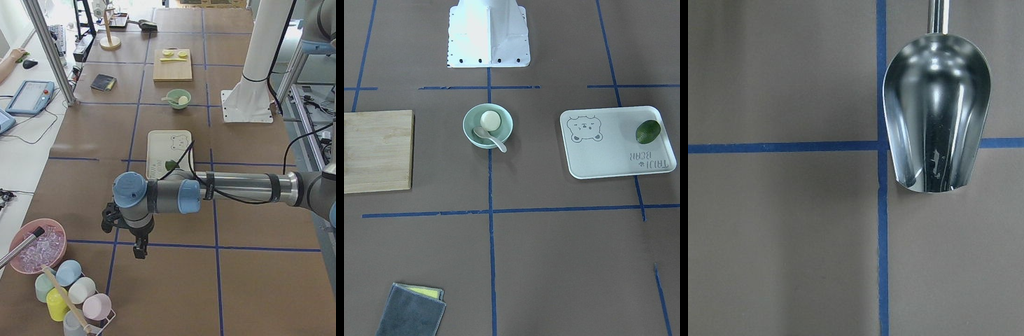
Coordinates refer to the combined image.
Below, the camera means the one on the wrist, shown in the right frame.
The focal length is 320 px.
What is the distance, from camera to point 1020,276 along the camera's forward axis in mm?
319

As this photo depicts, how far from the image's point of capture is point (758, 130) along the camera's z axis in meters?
0.356

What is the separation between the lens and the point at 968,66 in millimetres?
280

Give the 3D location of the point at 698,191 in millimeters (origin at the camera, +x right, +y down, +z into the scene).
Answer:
(-173, 26, 365)

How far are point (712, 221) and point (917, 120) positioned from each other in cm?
24.6

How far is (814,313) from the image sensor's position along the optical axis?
0.348 meters

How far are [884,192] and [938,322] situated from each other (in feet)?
0.478

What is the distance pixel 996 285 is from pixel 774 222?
0.240 meters

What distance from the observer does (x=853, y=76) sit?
342 millimetres

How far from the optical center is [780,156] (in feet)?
1.158

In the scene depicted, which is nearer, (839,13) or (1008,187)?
(1008,187)

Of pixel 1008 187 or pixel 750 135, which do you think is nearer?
pixel 1008 187

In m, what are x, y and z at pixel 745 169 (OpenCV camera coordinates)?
(-0.120, 0.002, 0.358)

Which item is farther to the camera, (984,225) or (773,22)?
(773,22)

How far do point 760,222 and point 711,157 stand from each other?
0.294 feet

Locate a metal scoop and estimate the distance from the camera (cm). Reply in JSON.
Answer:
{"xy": [936, 112], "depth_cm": 29.6}

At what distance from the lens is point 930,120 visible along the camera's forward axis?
0.300 m

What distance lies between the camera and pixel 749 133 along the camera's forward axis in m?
0.358
